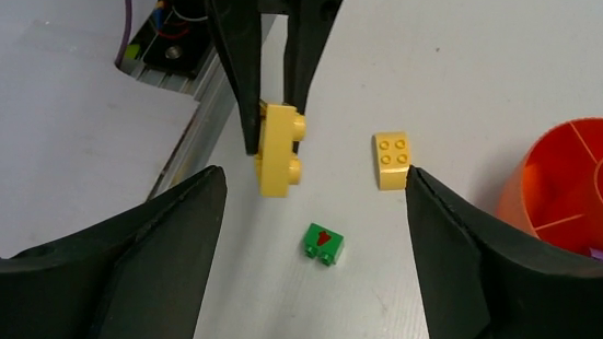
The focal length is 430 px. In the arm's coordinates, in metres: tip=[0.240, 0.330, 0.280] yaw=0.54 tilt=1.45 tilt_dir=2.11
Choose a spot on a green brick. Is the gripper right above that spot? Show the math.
Green brick: at (322, 243)
Going straight down, the gripper lands at: (322, 309)
Error right in the image ≈ -0.001 m
Error up in the image ≈ 0.049 m
Image right, in the arm's axes = (cos(yaw), sin(yaw)) = (cos(0.54), sin(0.54)) = (0.858, 0.514)
Image up, in the arm's axes = (-sin(yaw), cos(yaw)) = (-0.514, 0.858)
Move = error right × image right + error up × image up = -0.001 × (0.858, 0.514) + 0.049 × (-0.514, 0.858) = (-0.026, 0.042) m
New position = tip + move = (0.240, 0.330) + (-0.026, 0.042) = (0.214, 0.372) m
Distance to move = √((-0.026)² + 0.042²) = 0.049 m
Lined up (within 0.02 m)? 0.049 ≥ 0.02, so no
